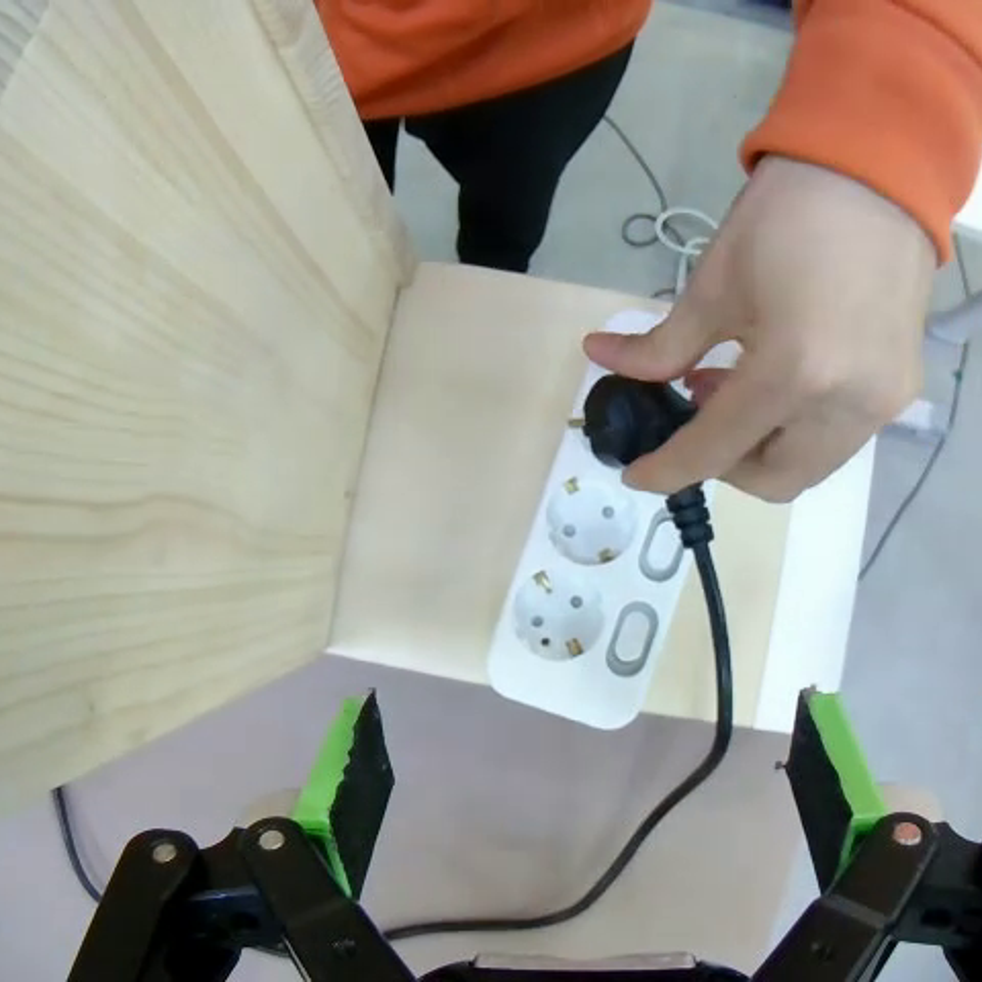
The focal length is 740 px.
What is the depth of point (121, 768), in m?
0.378
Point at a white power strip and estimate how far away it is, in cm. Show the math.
Location: (594, 594)
Edges: (521, 557), (674, 609)
Apparent span = sqrt((674 - 521)**2 + (609 - 557)**2) = 162 px
Actual span ~ 6.7 cm
Depth = focal length * actual span / apparent span = 740 * 6.7 / 162 = 30.6 cm
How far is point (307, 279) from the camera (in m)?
0.225
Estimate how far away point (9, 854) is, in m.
0.367
